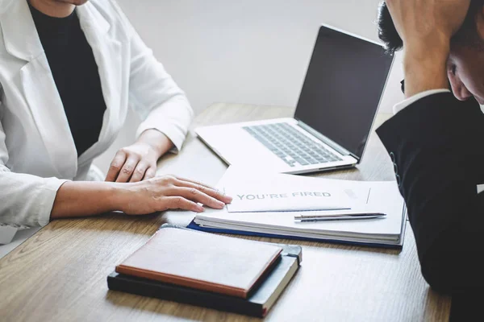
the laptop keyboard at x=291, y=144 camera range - 1.58 metres
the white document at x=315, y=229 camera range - 1.21 metres
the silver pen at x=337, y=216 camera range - 1.23 metres
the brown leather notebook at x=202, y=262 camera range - 1.09 metres
